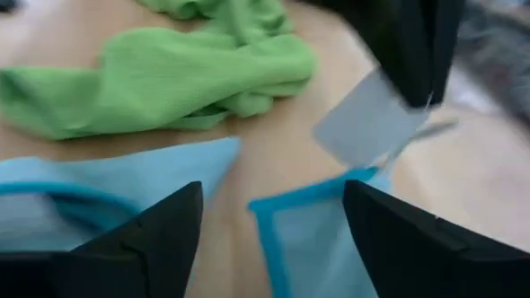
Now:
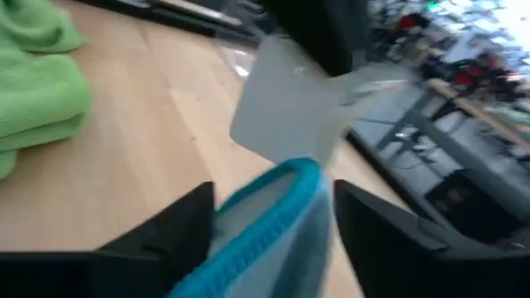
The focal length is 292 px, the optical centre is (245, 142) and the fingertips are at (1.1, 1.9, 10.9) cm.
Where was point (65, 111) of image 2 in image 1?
[299, 73]
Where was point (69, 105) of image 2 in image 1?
[301, 69]
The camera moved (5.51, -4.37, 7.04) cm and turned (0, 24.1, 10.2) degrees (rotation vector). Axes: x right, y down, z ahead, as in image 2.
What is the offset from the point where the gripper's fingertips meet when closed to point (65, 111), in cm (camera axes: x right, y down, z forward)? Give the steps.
Match in image 1: (299, 73)
Lens distortion: small
Corrected for the turn = (299, 73) rotated by (0, -24.1, -10.2) degrees = (161, 74)
Parallax in x = 161 - 65 = 96 px
Pixels from centre = 161 - 245 = -84 px
Depth = (focal length * move right - pixels from centre * move ahead) / parallax = (292 * 5.51 - (-84) * 7.04) / 96 = (1608.92 - (-591.36)) / 96 = 2200.28 / 96 = 22.9 cm
Right of the camera: about -14.3 cm
Down from the camera: about -2.4 cm
Offset = (right, down, depth) - fingertips = (-14.3, -2.4, 22.9) - (1.1, 1.9, 10.9) = (-15.4, -4.3, 12.0) cm
Between the fingers? no
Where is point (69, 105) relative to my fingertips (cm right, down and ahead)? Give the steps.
Match in image 1: (301, 69)
Lens distortion: small
Corrected for the turn = (301, 69) rotated by (0, -24.1, -10.2) degrees = (163, 70)
Parallax in x = 163 - 69 = 94 px
Pixels from centre = 163 - 245 = -82 px
Depth = (focal length * move right - pixels from centre * move ahead) / parallax = (292 * 5.51 - (-82) * 7.04) / 94 = (1608.92 - (-577.28)) / 94 = 2186.2 / 94 = 23.3 cm
Right of the camera: about -14.2 cm
Down from the camera: about -3.0 cm
Offset = (right, down, depth) - fingertips = (-14.2, -3.0, 23.3) - (1.1, 1.9, 10.9) = (-15.3, -4.9, 12.4) cm
Between the fingers? no
